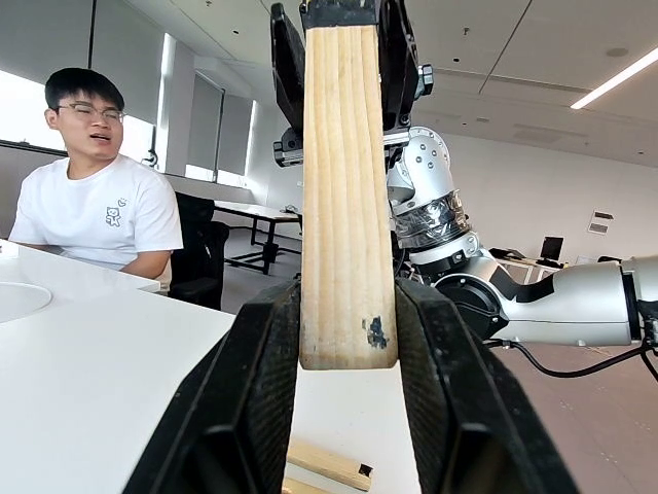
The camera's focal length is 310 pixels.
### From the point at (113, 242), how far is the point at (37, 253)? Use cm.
About 18.5 centimetres.

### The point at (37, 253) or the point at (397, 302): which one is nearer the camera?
The point at (397, 302).

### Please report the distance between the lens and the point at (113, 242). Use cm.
About 93.0 centimetres.

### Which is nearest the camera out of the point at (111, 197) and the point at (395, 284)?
The point at (395, 284).

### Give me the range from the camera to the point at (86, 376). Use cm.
About 41.8 centimetres.

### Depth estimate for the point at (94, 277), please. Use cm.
About 78.2 centimetres.

